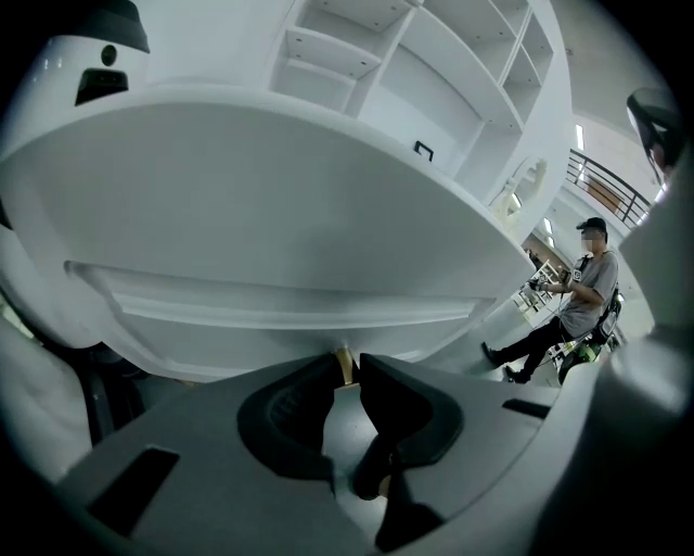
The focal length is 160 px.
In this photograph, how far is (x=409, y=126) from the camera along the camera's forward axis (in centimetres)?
57.3

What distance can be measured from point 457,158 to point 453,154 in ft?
0.117

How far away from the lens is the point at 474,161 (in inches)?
27.02

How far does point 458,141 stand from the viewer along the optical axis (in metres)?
0.650

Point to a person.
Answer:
[576, 304]

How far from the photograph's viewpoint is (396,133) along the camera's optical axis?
588 mm

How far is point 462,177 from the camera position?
771mm

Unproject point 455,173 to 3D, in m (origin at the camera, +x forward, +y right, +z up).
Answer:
(0.794, 0.654, 0.618)

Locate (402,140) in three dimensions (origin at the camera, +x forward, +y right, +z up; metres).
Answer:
(0.619, 0.257, 0.628)

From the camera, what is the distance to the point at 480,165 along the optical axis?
0.661 meters

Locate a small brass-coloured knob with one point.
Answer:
(344,355)

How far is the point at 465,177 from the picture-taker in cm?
75.4

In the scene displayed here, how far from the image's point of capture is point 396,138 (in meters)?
0.607
